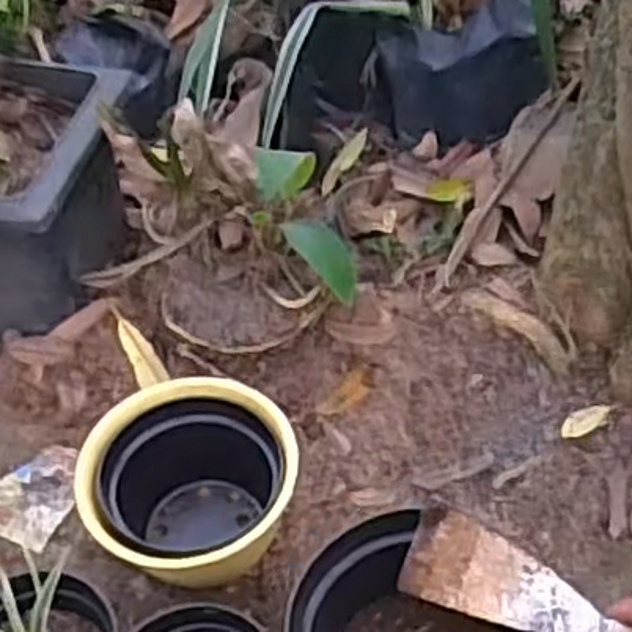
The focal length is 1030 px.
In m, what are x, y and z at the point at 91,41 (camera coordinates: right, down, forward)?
(-0.291, -0.355, 1.379)

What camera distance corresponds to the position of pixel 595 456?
934mm

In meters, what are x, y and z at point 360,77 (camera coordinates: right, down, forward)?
(0.053, -0.280, 1.236)

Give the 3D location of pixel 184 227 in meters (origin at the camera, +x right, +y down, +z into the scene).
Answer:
(-0.125, -0.084, 0.995)

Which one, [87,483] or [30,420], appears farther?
[30,420]

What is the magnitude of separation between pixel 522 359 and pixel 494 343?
0.034 metres

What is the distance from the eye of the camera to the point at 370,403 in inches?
39.87

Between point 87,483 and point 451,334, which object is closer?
point 87,483

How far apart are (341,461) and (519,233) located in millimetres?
320

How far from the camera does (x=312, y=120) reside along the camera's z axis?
50.01 inches

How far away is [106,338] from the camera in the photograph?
109.8cm

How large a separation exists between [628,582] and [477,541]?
0.378m

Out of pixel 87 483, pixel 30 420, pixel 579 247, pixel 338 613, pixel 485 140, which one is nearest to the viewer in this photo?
pixel 338 613

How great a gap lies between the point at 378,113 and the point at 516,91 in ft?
0.611

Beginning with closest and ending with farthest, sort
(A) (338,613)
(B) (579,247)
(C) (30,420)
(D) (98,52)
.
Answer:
(A) (338,613) → (B) (579,247) → (C) (30,420) → (D) (98,52)

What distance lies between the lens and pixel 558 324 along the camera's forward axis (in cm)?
98.7

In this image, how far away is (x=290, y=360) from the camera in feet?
3.467

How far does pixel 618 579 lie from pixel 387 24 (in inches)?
25.77

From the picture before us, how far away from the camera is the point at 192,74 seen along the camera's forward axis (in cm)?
105.1

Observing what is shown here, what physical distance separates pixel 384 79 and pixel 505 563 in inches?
31.14

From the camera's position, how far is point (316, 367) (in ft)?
3.441

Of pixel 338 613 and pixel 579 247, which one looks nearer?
pixel 338 613

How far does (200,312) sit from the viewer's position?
1010mm
